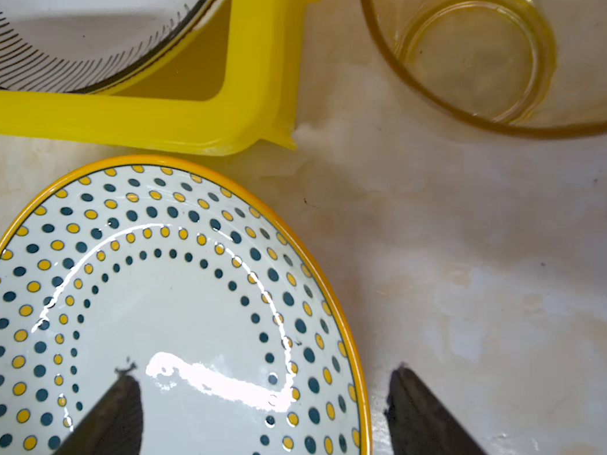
1. How far does the arm still need to advance before the fingertips are even with the petal-patterned plate seen at (146, 270)?
0.104 metres
2. Would you say the petal-patterned plate seen at (146, 270) is left or right of the gripper?
left
